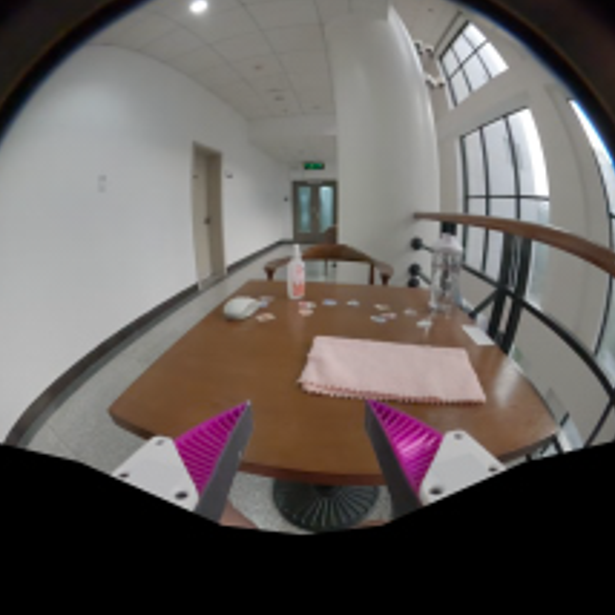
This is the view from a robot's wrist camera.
How far away does the worktop at (211, 360) sit from the point where this was shot, in m? Round it.
0.4
Tell me the depth offset from pixel (242, 504) to pixel (329, 150). I need it in m. Round it.
4.9
